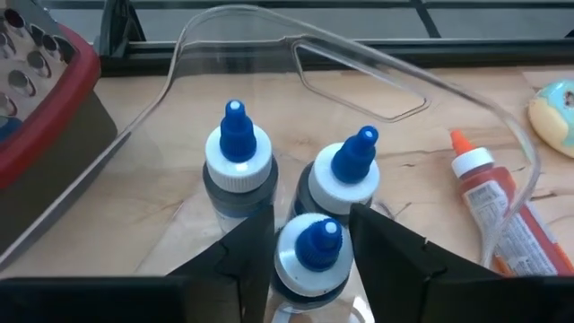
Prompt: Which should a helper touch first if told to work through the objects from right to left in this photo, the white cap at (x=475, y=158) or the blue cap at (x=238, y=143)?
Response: The white cap.

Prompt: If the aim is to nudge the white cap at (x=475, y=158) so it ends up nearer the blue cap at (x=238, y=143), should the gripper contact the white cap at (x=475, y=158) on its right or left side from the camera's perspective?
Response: Right.

